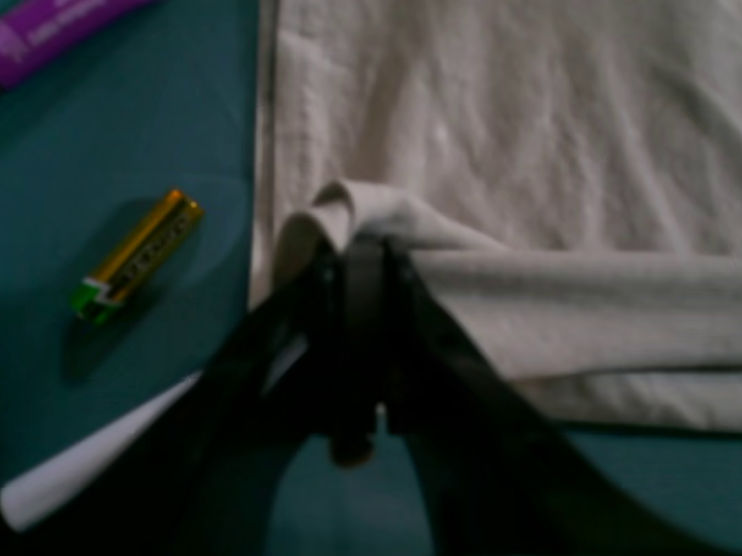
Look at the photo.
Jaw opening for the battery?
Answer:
0.013m.
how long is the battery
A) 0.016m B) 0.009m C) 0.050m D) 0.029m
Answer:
C) 0.050m
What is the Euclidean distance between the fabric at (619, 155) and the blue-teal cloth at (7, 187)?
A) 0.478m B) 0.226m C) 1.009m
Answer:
B) 0.226m
